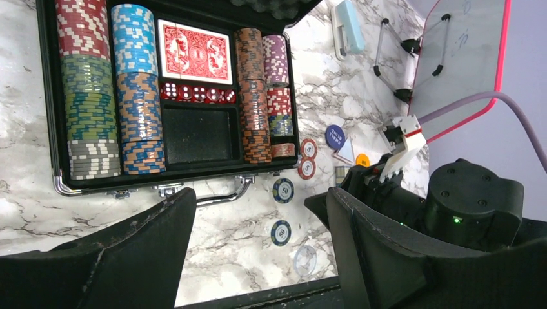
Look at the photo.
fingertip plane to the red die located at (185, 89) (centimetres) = 18.7
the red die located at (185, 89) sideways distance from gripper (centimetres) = left 9.6
